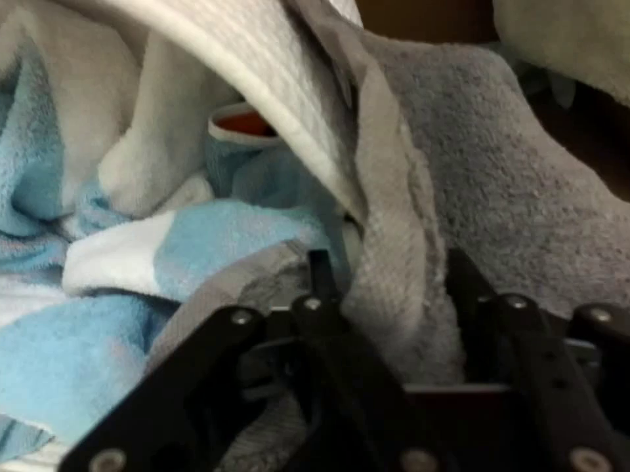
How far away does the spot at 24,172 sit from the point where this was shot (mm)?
261
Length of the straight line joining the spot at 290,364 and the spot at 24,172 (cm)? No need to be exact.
22
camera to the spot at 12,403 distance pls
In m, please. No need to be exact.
0.21
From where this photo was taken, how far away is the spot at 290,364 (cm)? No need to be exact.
12
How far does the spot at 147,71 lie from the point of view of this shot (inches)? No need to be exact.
11
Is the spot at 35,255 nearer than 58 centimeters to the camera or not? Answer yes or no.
yes
